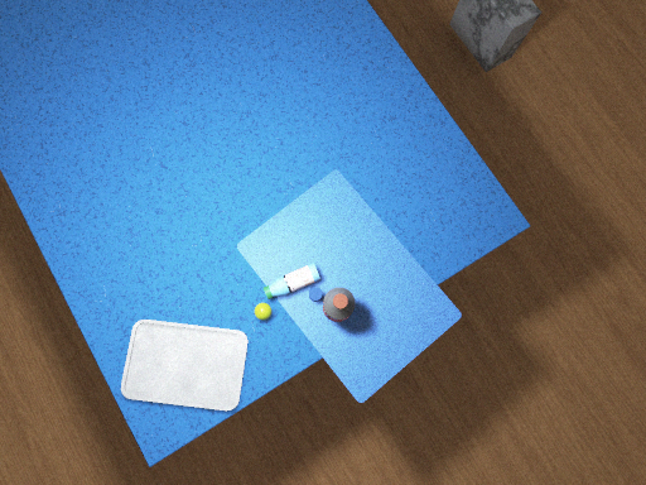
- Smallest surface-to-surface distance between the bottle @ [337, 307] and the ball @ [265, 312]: 4.6 in
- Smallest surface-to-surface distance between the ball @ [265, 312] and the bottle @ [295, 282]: 0.4 in
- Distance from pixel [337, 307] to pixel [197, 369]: 14.4 in
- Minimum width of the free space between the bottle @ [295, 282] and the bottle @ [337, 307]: 1.5 in
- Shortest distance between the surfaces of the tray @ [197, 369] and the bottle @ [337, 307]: 7.2 in
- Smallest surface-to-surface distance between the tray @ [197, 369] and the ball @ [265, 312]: 1.8 in
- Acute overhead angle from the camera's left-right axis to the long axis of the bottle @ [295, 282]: 24°
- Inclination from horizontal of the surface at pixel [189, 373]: 0°
